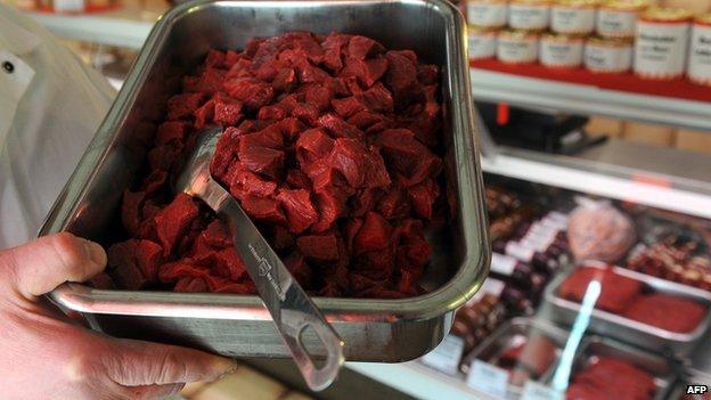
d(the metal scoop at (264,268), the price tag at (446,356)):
74.4 centimeters
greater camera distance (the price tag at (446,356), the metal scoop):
the price tag
